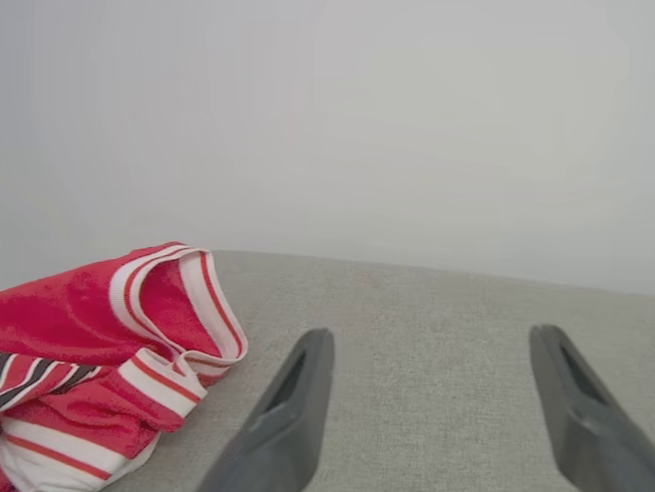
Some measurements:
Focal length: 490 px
the surface at [289, 43] farther than the surface at [89, 372] by: 11.8 inches
z offset the surface at [215, 143] from the surface at [633, 130]: 4.2 inches
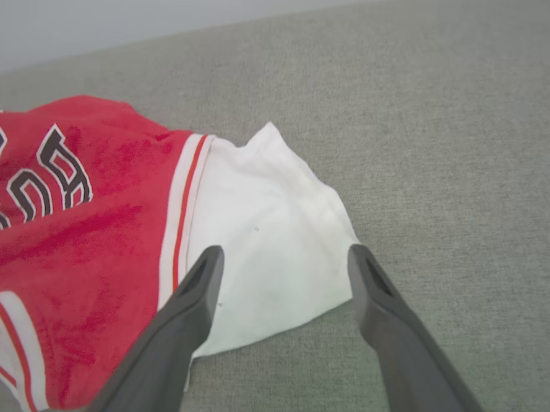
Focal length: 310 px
the surface at [240, 15] farther than the surface at [404, 398] by: 16.8 inches
